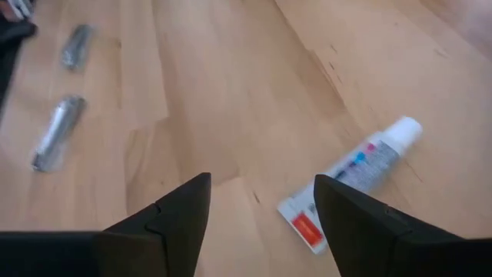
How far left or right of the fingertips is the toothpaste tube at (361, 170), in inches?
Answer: right by 2.4 in
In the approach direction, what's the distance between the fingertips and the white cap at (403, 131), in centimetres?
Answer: 5.0 cm
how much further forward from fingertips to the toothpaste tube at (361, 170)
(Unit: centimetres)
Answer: 3.7 cm
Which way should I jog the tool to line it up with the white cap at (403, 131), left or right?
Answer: right
